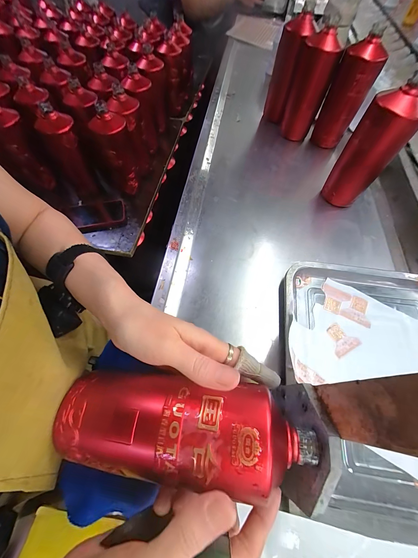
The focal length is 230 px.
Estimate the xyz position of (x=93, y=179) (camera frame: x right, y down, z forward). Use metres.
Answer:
(-0.315, -0.273, 0.622)

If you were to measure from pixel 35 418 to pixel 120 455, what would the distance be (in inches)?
2.83

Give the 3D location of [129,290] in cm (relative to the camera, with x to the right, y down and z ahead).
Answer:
(-7.7, 1.1, 22.0)

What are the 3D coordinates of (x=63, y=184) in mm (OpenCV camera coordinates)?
(-398, -258, 620)

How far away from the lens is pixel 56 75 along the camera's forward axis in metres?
0.587

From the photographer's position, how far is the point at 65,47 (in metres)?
0.648

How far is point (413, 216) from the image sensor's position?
477mm

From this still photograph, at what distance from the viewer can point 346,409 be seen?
171 mm

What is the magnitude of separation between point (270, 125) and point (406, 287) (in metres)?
0.527

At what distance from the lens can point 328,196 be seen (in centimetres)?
49.7

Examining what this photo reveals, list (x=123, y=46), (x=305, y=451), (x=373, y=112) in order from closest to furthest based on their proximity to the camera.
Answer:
(x=305, y=451)
(x=373, y=112)
(x=123, y=46)

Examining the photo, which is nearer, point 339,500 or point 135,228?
point 339,500

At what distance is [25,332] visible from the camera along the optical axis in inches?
6.58

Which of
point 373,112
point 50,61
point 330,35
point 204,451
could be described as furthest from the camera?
point 50,61

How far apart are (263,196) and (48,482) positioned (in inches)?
20.53

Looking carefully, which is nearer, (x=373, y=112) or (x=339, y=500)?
(x=339, y=500)

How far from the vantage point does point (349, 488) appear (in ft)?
0.854

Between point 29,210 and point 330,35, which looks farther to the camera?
point 330,35

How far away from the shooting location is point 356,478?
0.871 ft

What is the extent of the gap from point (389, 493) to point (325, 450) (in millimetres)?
185

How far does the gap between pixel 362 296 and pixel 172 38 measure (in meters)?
0.925

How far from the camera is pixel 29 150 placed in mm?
573

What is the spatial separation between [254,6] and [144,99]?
0.976m
